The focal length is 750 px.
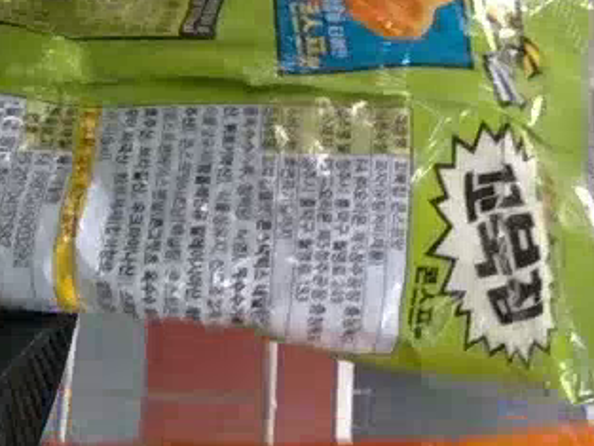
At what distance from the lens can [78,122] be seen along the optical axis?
0.17 meters

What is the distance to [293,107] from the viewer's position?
0.17 m

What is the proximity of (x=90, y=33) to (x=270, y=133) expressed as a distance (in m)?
0.05

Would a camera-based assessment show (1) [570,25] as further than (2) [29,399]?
Yes

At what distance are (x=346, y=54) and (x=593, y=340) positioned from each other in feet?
0.29

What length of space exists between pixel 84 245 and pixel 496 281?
90mm

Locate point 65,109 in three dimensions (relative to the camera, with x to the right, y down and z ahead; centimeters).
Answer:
(-5.2, -2.6, 17.2)

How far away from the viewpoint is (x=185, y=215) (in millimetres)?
164

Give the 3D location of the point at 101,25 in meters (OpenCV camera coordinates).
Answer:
(-0.046, -0.047, 0.176)

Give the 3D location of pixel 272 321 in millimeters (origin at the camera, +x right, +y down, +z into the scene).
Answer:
(-5, 20, 161)

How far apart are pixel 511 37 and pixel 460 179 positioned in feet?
0.14

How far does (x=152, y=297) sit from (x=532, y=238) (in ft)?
0.28

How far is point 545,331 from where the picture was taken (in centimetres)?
16.9

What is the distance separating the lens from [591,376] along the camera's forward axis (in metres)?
0.17

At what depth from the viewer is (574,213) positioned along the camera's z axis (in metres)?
0.18

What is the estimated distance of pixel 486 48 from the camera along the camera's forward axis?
0.18 m

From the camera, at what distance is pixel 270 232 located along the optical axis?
0.16m

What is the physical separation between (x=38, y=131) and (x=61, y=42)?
0.073 ft

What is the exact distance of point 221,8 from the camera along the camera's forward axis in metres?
0.17
